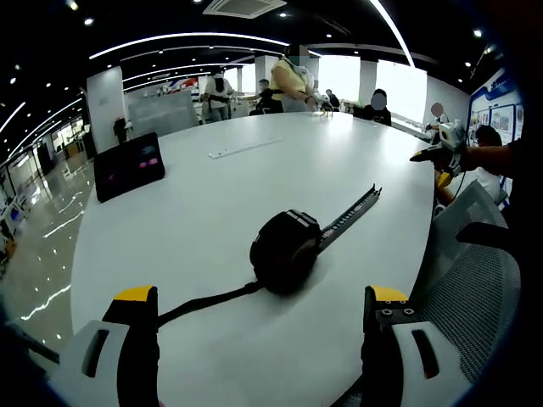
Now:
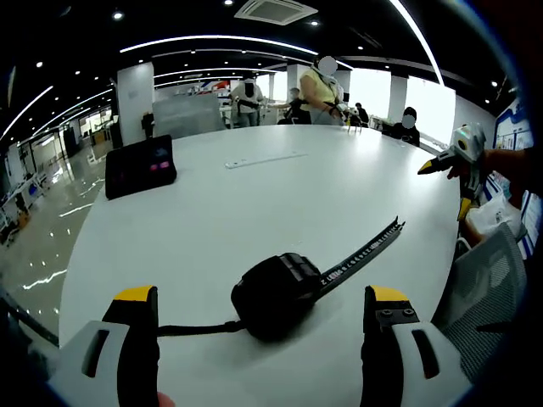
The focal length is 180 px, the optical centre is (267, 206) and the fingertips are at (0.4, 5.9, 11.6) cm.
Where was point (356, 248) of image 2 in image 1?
[343, 212]
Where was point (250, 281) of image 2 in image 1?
[267, 234]
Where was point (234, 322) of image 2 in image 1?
[253, 283]
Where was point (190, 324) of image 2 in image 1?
[213, 294]
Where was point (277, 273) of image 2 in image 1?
[287, 224]
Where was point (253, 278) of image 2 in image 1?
[268, 231]
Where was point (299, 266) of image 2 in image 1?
[302, 217]
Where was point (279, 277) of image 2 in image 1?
[290, 226]
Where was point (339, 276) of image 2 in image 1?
[332, 234]
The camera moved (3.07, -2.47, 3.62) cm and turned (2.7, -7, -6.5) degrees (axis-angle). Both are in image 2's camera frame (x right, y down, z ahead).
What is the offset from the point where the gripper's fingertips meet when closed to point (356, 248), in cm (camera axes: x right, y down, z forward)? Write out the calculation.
Same point in image 1: (343, 212)
Lens distortion: too large to triangulate
Depth ≈ 26.5 cm
Right of the camera ≈ 14.8 cm
Down from the camera ≈ 7.0 cm
From the fingertips = (right, down, depth) - fingertips = (14.8, 7.0, 26.5) - (0.4, 5.9, 11.6) = (14.4, 1.1, 14.9) cm
Between the fingers? no
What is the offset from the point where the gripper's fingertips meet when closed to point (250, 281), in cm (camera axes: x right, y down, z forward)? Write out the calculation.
Same point in image 1: (267, 234)
Lens distortion: too large to triangulate
Depth ≈ 13.5 cm
Right of the camera ≈ -1.3 cm
Down from the camera ≈ 6.0 cm
From the fingertips = (right, down, depth) - fingertips = (-1.3, 6.0, 13.5) - (0.4, 5.9, 11.6) = (-1.7, 0.1, 1.9) cm
Between the fingers? no
